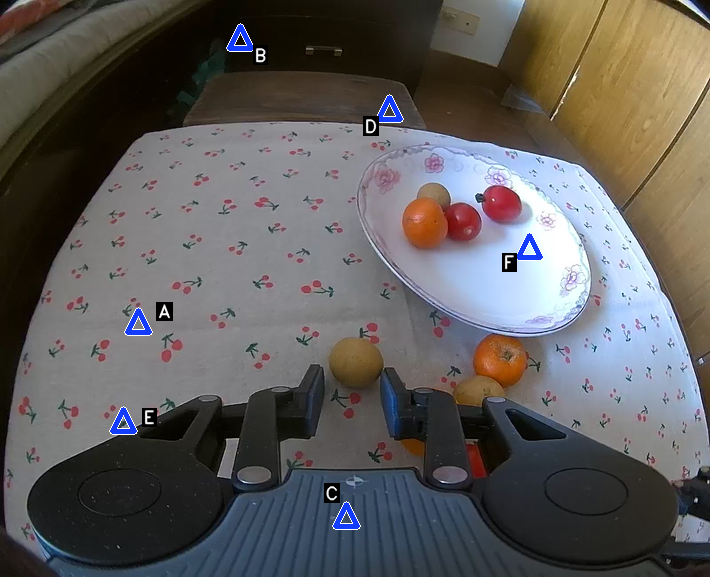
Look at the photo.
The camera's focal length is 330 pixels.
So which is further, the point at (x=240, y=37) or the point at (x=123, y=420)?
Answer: The point at (x=240, y=37) sits farther back.
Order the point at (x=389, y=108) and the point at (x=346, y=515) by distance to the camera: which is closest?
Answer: The point at (x=346, y=515), it seems.
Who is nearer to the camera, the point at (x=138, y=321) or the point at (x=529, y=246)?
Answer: The point at (x=138, y=321) is closer.
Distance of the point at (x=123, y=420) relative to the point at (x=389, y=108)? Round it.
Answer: 41 cm
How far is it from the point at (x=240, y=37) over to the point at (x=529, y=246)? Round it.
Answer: I get 84 cm.
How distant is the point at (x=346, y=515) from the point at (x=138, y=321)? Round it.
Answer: Best guess: 18 cm.
